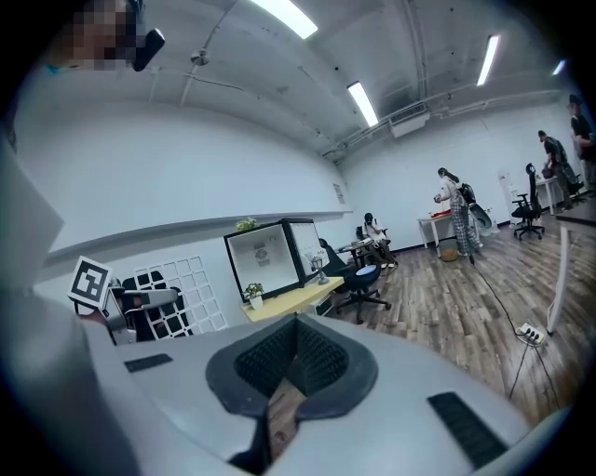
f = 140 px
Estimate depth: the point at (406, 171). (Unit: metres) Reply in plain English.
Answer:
The distance between the lens and the point at (406, 171) is 2.738 m.
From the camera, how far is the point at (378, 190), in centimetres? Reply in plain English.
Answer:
In this image, the depth of the point at (378, 190) is roughly 325.2 cm.
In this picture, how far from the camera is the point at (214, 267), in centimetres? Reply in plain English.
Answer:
The point at (214, 267) sits 118.2 cm from the camera.
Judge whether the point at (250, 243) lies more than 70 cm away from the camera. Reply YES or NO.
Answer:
YES.
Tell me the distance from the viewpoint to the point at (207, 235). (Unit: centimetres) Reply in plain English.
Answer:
The range from the camera to the point at (207, 235) is 120.1 cm.
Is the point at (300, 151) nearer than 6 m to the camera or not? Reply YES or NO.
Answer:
YES.
